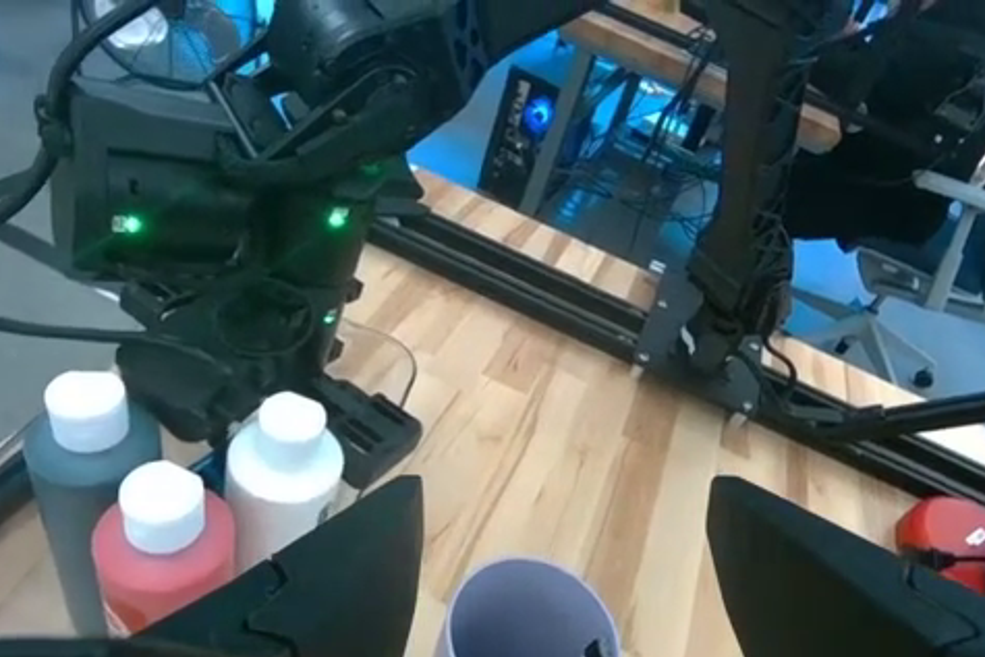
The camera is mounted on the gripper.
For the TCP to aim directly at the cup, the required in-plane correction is 0.007 m left and 0.162 m down.
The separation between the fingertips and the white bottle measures 0.203 m.
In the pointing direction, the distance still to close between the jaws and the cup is 0.166 m.
